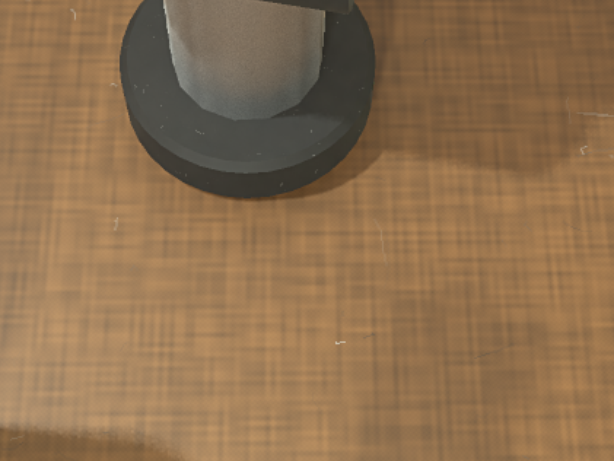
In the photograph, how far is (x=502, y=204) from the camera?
2.151ft

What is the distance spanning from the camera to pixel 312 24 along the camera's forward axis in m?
0.589

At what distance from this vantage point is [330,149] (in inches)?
25.01

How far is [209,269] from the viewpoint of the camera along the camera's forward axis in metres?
0.639

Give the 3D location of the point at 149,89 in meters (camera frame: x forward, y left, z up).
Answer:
(0.639, 0.076, 0.068)

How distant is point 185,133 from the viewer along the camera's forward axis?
63.0 cm

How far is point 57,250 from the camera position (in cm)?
64.2

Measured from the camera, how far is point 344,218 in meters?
0.651

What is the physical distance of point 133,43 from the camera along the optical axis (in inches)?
25.59

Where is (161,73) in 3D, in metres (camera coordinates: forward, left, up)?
(0.643, 0.071, 0.076)

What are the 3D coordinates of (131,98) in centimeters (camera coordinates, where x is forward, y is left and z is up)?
(63.9, 8.4, 6.4)

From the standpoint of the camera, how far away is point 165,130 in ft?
2.068
